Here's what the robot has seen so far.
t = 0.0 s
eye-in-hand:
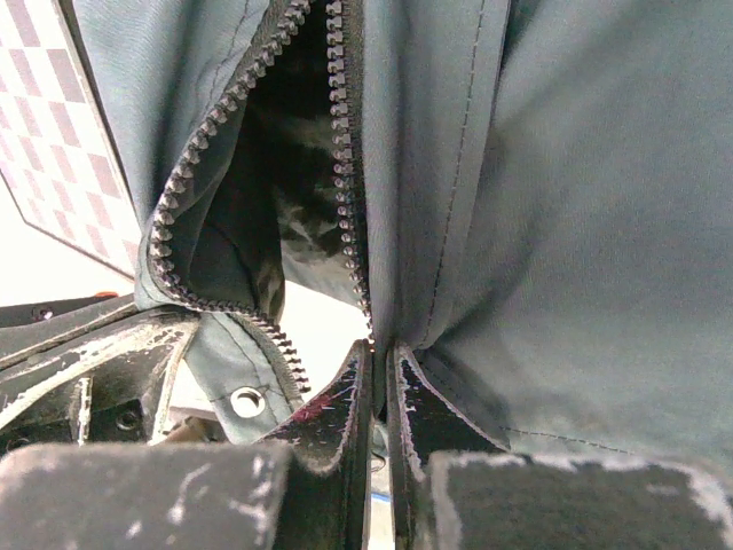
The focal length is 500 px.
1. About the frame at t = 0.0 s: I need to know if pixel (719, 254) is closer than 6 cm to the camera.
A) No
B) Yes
A
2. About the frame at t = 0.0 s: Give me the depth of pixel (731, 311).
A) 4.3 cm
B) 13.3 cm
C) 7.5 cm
B
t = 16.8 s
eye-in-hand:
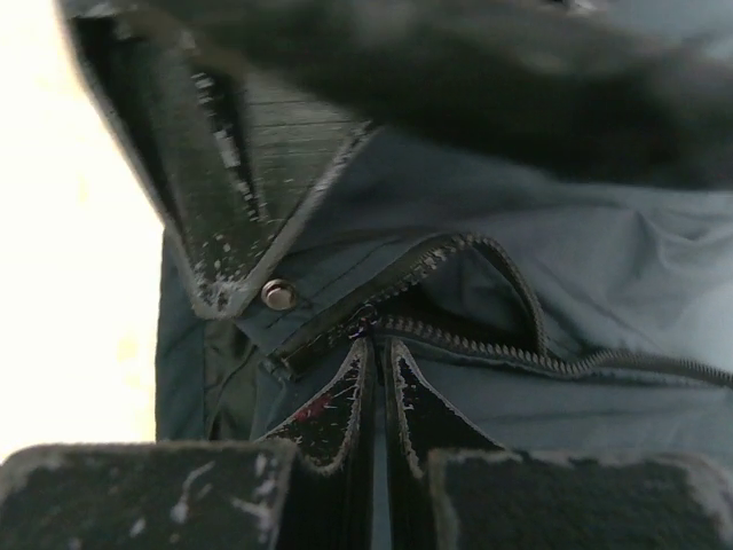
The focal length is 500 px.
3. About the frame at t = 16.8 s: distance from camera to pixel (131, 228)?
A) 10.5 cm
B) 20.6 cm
B
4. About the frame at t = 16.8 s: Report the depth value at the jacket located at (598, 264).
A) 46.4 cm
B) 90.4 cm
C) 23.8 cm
C
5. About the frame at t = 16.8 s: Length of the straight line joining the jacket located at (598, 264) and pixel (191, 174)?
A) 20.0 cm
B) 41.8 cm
A
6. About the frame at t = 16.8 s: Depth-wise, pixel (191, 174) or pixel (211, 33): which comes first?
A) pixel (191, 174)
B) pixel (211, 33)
B
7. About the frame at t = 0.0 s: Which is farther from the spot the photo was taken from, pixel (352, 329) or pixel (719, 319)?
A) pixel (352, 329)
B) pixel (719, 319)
A
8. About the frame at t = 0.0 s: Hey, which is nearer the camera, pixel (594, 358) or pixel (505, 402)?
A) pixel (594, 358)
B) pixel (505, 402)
A
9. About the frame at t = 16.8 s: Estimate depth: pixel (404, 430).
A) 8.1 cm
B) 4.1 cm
A
